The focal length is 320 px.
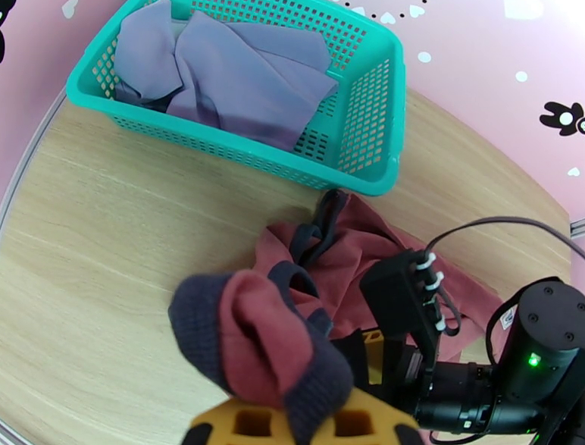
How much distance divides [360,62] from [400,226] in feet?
0.784

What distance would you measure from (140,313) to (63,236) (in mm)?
127

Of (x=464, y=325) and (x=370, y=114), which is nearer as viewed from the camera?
(x=370, y=114)

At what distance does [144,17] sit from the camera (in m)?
0.268

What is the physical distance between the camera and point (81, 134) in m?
0.314

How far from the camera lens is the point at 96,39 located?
9.40 inches

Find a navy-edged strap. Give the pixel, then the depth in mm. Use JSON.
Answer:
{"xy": [321, 233], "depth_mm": 345}

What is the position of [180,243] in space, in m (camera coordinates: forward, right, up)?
(0.325, -0.119, -0.022)

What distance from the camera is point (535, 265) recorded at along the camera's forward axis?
50.1 cm

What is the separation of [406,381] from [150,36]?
0.404m

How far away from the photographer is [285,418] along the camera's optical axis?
64 mm

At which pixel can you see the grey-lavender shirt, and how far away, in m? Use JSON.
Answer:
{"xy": [236, 76], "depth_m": 0.330}

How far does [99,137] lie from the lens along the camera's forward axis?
1.053 feet

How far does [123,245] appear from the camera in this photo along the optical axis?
0.305 metres

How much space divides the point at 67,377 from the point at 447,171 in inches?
23.71

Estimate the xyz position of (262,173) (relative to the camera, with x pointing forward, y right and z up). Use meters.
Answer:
(0.371, -0.035, 0.057)

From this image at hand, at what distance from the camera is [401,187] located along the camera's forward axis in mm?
427

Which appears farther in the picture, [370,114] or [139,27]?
[370,114]

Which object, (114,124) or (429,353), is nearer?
(429,353)
